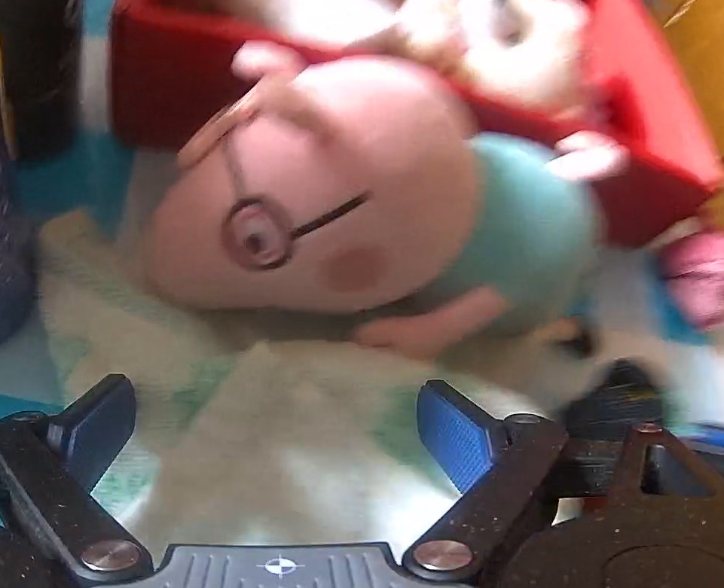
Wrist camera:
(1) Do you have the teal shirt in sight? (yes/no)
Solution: Yes.
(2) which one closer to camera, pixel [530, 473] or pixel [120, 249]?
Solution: Pixel [530, 473].
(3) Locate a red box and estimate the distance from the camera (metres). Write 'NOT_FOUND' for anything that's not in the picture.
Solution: [650, 112], 0.290 metres
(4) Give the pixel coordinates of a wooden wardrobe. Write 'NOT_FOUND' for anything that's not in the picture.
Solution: NOT_FOUND
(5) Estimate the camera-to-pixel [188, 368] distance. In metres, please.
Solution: 0.176 metres.
